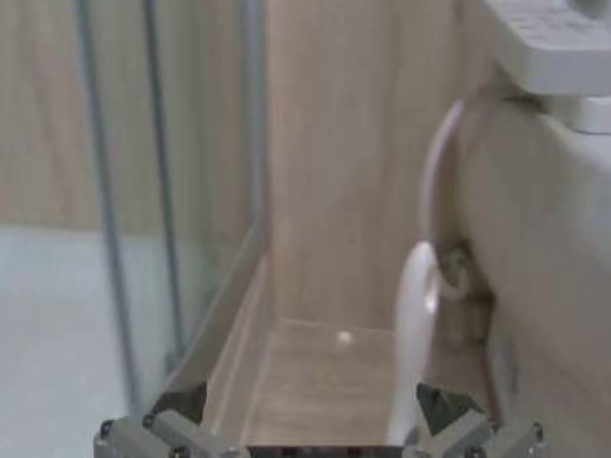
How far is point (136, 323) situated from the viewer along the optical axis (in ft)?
1.636

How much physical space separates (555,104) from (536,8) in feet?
0.320

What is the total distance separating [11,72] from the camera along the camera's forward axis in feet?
2.788

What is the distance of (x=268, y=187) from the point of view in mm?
833

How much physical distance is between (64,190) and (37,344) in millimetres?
259

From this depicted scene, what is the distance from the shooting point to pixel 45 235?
36.70 inches

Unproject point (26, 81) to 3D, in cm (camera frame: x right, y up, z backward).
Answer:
(-53.9, 21.3, -85.2)

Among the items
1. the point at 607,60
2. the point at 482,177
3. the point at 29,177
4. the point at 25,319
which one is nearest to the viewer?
the point at 607,60

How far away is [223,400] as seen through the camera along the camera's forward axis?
2.167 ft

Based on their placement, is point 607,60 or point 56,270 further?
point 56,270

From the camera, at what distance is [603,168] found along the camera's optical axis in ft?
1.251

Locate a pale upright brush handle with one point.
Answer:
[414,325]

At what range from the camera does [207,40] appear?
732 mm

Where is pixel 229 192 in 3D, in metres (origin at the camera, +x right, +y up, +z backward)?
(-0.143, 0.049, -0.821)

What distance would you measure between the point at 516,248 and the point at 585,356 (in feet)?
0.419

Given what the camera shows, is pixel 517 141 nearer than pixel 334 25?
Yes

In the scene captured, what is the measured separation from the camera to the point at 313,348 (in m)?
0.885

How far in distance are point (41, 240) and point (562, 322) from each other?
3.119 feet
